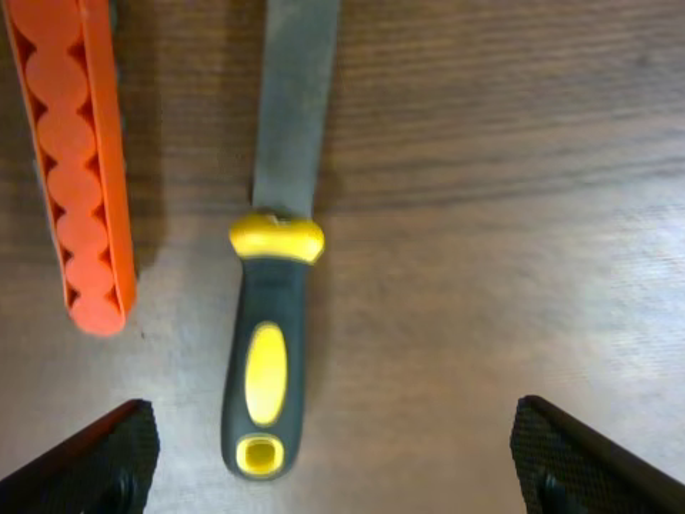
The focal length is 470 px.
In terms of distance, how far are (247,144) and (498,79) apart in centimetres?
7.0

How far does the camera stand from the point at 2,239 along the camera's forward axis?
14.2 centimetres

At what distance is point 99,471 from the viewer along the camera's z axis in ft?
0.24

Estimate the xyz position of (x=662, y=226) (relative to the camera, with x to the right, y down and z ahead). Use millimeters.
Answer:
(100, -10, 144)

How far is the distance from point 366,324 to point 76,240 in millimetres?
91

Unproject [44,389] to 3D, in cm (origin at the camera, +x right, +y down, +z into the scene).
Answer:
(-11.1, 4.9, 17.1)

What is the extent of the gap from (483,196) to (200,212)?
0.08 metres

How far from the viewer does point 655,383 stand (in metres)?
0.17

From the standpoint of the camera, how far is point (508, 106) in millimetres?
126

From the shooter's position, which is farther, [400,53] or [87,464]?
[400,53]

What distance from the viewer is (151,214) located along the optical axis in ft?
0.46

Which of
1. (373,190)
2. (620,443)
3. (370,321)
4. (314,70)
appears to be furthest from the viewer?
(620,443)

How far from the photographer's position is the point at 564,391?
17.6 cm

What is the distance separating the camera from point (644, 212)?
0.14 meters

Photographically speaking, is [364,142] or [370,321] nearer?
[364,142]

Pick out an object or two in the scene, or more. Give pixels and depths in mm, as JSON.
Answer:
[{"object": "orange bit holder", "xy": [73, 159], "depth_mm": 108}]

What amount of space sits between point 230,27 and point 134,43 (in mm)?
25

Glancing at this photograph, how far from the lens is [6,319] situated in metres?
0.16
